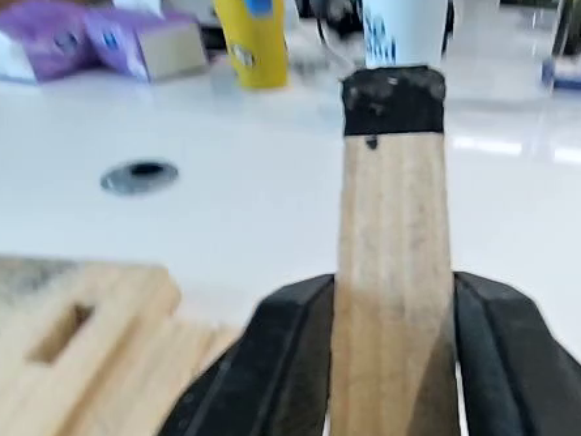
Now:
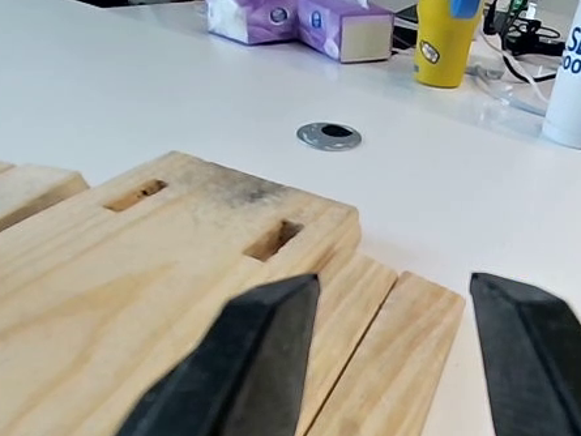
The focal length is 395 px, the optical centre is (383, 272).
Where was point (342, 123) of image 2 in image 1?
[155, 156]
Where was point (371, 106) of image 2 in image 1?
[190, 127]
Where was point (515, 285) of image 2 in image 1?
on the gripper
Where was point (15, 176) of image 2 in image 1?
out of view
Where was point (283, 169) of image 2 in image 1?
[88, 229]
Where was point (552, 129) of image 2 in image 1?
hidden
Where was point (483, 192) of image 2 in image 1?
[314, 201]
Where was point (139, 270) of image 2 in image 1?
out of view
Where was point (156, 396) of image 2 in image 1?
on the gripper
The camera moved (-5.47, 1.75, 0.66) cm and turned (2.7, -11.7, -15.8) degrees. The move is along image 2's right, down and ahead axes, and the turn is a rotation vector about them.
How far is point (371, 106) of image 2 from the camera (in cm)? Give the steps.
Match in image 1: (190, 127)
Lens distortion: small
With the camera's turn undone = (190, 127) rotated by (-2.7, 11.7, 15.8) degrees = (323, 123)
Disparity in x = 323 - 371 = -48 px
Pixels from centre = 323 - 383 = -60 px
Depth = (focal length * move right - pixels from centre * move ahead) / disparity = (395 * (-5.47) - (-60) * 0.66) / (-48) = (-2160.65 - (-39.6)) / (-48) = -2121.05 / (-48) = 44.2 cm
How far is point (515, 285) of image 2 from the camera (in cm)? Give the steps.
Match in image 1: it moves with the camera, so can't triangulate
Estimated depth ~ 8.9 cm
